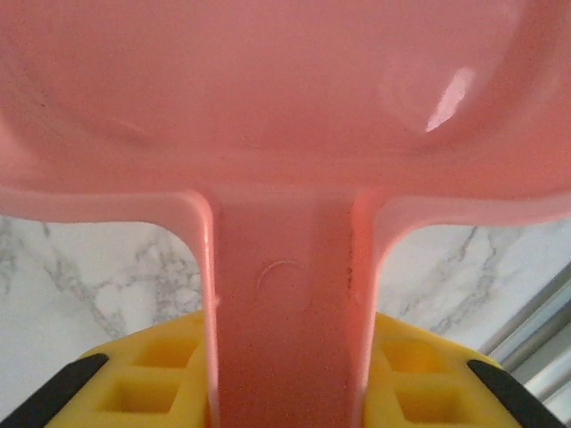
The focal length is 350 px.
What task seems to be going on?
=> The yellow gripper seems to be grasping the pink object by its narrow part.
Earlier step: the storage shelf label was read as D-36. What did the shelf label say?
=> The shelf label said D-36.
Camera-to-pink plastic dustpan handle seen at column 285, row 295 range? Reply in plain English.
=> The depth is 5.4 centimeters.
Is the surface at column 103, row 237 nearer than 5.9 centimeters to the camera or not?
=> nope
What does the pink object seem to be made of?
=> Shiny plastic
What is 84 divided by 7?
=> 12
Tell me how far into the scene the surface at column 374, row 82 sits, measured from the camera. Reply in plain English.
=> Depth: 7.8 centimeters.
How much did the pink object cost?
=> Can't tell from the photo
